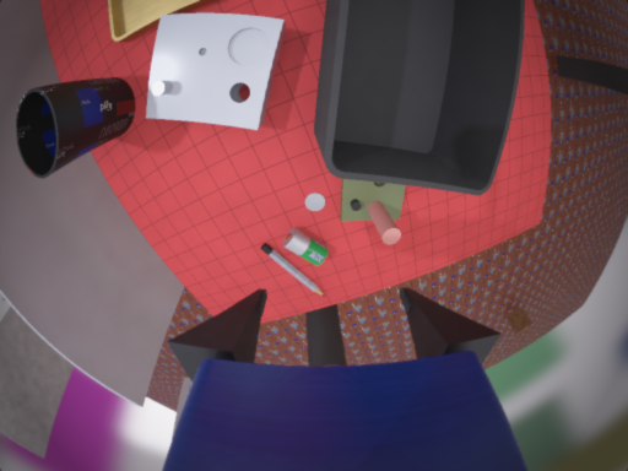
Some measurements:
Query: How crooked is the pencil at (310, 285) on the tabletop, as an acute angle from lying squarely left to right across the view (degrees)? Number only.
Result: 51
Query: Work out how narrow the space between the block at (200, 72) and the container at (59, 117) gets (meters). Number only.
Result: 0.037
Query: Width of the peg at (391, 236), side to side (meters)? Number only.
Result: 0.019
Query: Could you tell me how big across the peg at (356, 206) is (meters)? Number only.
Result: 0.011
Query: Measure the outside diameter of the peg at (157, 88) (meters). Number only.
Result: 0.013
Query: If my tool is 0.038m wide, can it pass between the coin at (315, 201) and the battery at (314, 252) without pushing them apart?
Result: no
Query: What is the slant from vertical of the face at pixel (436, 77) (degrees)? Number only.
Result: 90
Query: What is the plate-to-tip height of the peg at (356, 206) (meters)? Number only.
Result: 0.008
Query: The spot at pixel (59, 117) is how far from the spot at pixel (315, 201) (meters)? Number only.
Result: 0.265
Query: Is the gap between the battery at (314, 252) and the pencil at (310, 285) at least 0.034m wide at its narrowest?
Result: no
